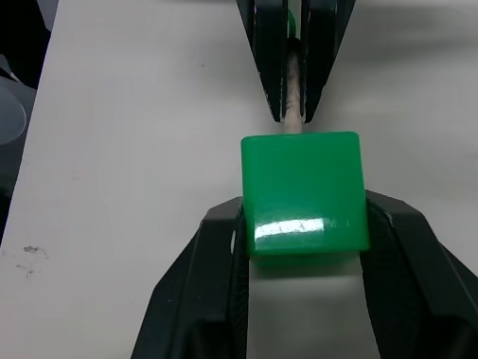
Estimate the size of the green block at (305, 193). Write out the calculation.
Real size ~ 2.7 cm
Edges: (244, 196), (364, 191)
Size in the image = sqrt((364 - 244)**2 + (196 - 191)**2) = 120 px
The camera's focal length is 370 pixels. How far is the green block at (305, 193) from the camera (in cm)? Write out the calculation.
Depth = focal length * real size / size in the image = 370 * 2.7 / 120 = 8.3 cm
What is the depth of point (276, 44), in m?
0.10
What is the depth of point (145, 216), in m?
0.11
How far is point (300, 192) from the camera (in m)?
0.08
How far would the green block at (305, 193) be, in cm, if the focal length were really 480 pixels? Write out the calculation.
Depth = focal length * real size / size in the image = 480 * 2.7 / 120 = 10.8 cm
